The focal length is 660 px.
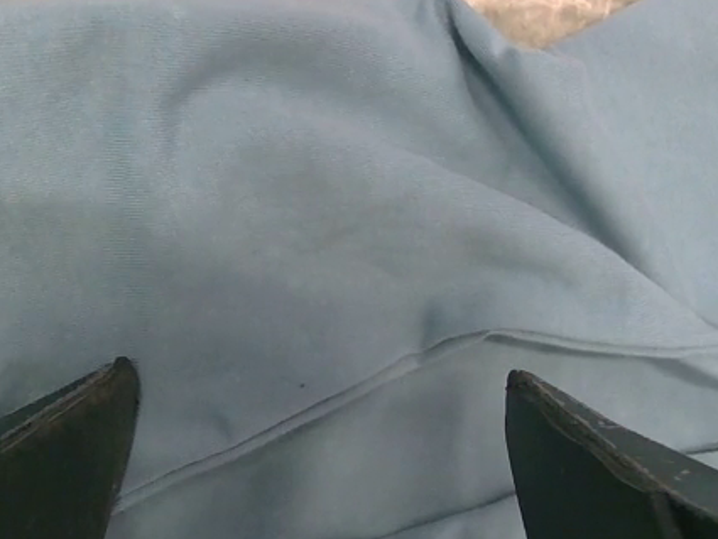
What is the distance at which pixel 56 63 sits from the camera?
140 mm

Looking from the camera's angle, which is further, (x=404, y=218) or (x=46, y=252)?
(x=404, y=218)

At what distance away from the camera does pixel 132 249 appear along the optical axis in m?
0.146

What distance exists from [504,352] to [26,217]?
0.126 metres

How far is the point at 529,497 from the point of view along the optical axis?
0.126 m

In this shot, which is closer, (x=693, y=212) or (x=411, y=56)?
(x=411, y=56)

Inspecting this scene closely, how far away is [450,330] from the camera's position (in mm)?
175

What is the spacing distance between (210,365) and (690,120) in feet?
0.544

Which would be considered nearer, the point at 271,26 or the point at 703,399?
the point at 271,26

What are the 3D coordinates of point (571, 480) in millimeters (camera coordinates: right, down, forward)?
(34, 34, 104)

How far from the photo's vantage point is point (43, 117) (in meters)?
0.140

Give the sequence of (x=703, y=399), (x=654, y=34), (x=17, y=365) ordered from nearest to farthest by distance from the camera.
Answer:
(x=17, y=365) → (x=654, y=34) → (x=703, y=399)

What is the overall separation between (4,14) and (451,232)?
0.112 meters

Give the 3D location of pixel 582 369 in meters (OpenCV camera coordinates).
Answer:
(0.068, 0.031, 0.202)

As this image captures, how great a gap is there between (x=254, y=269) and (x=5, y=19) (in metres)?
0.073

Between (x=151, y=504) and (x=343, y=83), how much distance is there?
0.110 m

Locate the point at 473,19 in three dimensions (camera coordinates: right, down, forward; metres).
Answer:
(0.029, -0.064, 0.173)

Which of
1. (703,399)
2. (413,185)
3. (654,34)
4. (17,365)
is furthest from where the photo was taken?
(703,399)

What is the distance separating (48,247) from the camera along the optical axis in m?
0.140

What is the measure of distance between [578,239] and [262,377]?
92mm

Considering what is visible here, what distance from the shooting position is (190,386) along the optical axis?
152 millimetres

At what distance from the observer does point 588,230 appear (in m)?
0.192

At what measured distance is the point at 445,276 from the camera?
0.174 m
